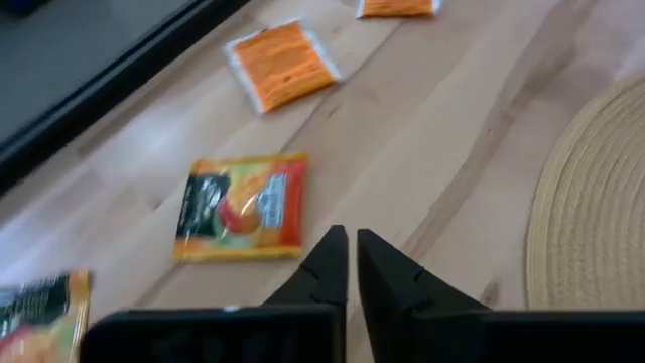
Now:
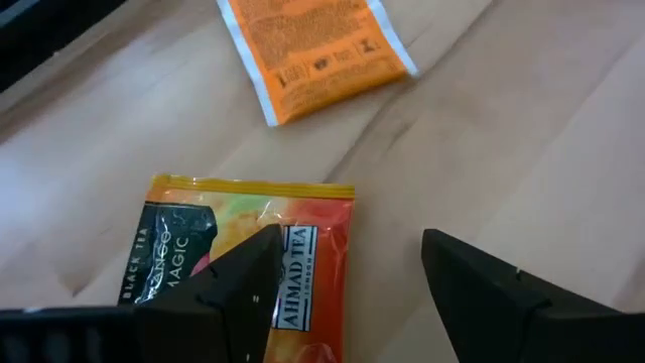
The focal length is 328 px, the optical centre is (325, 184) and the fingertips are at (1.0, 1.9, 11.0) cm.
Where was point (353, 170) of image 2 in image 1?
[305, 134]
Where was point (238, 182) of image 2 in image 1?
[241, 158]
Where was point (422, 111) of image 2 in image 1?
[345, 99]
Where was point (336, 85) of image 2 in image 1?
[295, 89]
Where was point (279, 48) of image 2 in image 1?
[264, 73]
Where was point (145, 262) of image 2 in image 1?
[192, 202]
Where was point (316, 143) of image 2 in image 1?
[285, 121]
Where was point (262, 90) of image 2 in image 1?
[255, 95]
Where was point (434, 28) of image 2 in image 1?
[352, 55]
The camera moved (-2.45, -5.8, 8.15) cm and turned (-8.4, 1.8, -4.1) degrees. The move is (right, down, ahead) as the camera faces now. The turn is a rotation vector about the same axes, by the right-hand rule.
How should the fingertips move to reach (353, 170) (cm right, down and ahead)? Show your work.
In image 1: (305, 134)
Lens distortion: small
With the camera's turn undone = (305, 134) rotated by (8.4, -1.8, 4.1) degrees = (299, 81)
Parallax in y = 81 - 170 = -89 px
Pixels from centre = 81 - 184 = -103 px
Depth = (focal length × move down - pixels from centre × move ahead) / parallax = (328 × (-5.8) - (-103) × 8.15) / (-89) = (-1902.4 - (-839.45)) / (-89) = -1062.95 / (-89) = 11.9 cm
Right of the camera = (x - centre x) × depth / focal length = (353 - 325) × 11.9 / 328 = 1.0 cm
Down from the camera = (y - centre y) × depth / focal length = (170 - 184) × 11.9 / 328 = -0.5 cm
From the fingertips = (right, down, depth) - fingertips = (1.0, -0.5, 11.9) - (1.0, 1.9, 11.0) = (0.0, -2.4, 0.9) cm
Is that point where the fingertips would close? no
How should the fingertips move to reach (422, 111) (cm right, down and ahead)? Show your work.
In image 1: (345, 99)
Lens distortion: small
With the camera's turn undone = (345, 99) rotated by (8.4, -1.8, 4.1) degrees = (344, 47)
Parallax in x = 344 - 422 = -78 px
Pixels from centre = 344 - 325 = 19 px
Depth = (focal length × move right - pixels from centre × move ahead) / parallax = (328 × (-2.45) - 19 × 8.15) / (-78) = (-803.6 - 154.85) / (-78) = -958.45 / (-78) = 12.3 cm
Right of the camera = (x - centre x) × depth / focal length = (422 - 325) × 12.3 / 328 = 3.6 cm
Down from the camera = (y - centre y) × depth / focal length = (111 - 184) × 12.3 / 328 = -2.7 cm
From the fingertips = (right, down, depth) - fingertips = (3.6, -2.7, 12.3) - (1.0, 1.9, 11.0) = (2.6, -4.6, 1.3) cm
Is that point where the fingertips would close? no
